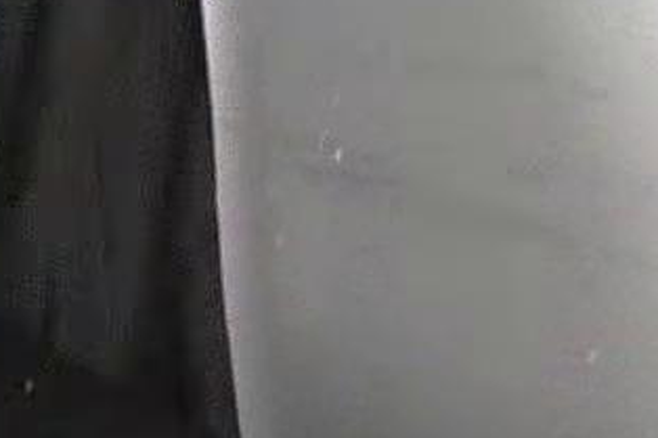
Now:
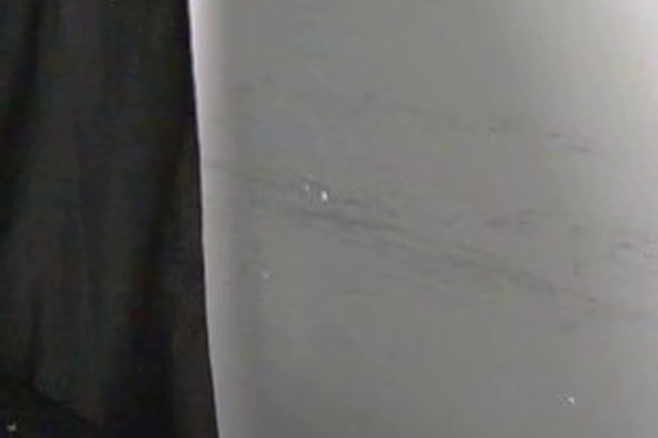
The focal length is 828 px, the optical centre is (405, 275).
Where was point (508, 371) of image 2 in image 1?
[526, 326]
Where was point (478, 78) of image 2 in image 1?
[493, 26]
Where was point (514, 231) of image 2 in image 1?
[531, 182]
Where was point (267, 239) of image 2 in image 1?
[281, 200]
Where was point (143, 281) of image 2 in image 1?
[157, 244]
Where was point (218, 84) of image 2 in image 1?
[229, 44]
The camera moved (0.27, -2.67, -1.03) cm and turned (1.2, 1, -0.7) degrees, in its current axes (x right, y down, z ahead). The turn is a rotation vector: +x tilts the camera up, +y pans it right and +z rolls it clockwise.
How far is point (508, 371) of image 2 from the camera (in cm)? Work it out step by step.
In image 1: (526, 326)
Lens distortion: small
With the camera's turn undone = (526, 326) rotated by (-1.2, -1, 0.7) degrees = (511, 345)
Disparity in y = 345 - 371 = -26 px
Pixels from centre = 345 - 275 = 70 px
Depth = (focal length * move down - pixels from centre * move ahead) / disparity = (828 * (-2.67) - 70 * (-1.03)) / (-26) = (-2210.76 - (-72.1)) / (-26) = -2138.66 / (-26) = 82.3 cm
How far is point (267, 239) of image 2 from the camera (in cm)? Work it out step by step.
In image 1: (281, 200)
Lens distortion: small
With the camera's turn undone = (281, 200) rotated by (-1.2, -1, 0.7) degrees = (267, 216)
Disparity in y = 216 - 239 = -23 px
Pixels from centre = 216 - 275 = -59 px
Depth = (focal length * move down - pixels from centre * move ahead) / disparity = (828 * (-2.67) - (-59) * (-1.03)) / (-23) = (-2210.76 - 60.77) / (-23) = -2271.53 / (-23) = 98.8 cm
